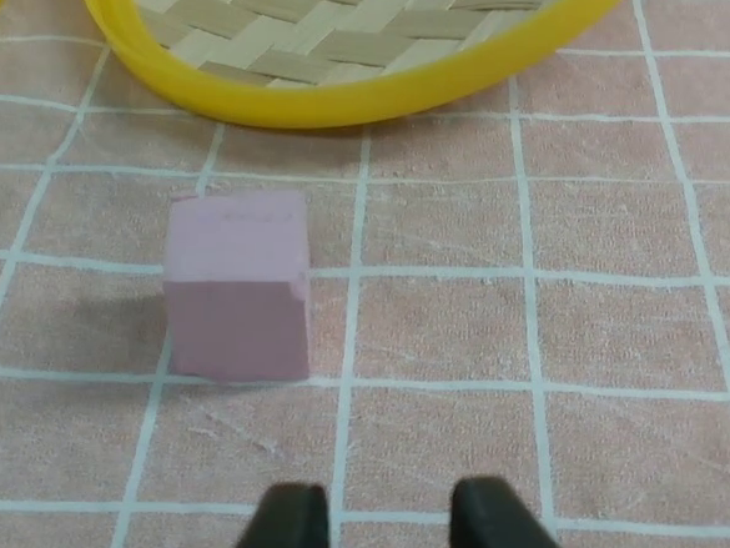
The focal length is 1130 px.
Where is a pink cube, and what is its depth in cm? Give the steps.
Position in the image: (235, 235)
Edge pixels: (236, 194), (238, 381)
Apparent size = √((238 - 236)² + (381 - 194)²) = 187 px
True size ≈ 4.8 cm
Distance from the camera = focal length × true size / apparent size = 1130 × 4.8 / 187 = 29.0 cm
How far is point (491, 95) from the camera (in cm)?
38.0
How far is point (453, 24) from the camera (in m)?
0.37
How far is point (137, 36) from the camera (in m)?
0.40
